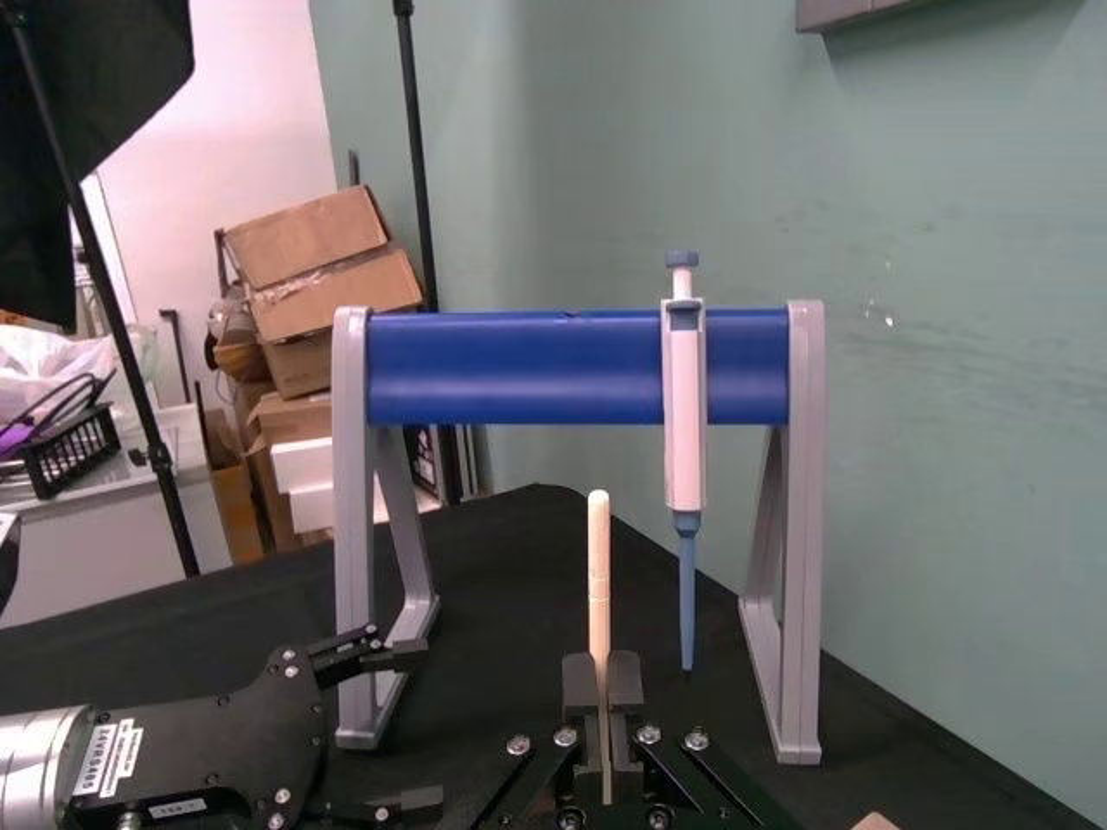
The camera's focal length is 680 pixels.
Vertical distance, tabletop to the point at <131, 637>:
0 centimeters.
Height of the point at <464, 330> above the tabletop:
26 centimeters.
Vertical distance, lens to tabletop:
34 centimeters.
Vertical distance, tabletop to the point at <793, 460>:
19 centimeters.
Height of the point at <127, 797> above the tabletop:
11 centimeters.
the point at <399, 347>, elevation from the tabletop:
25 centimeters.
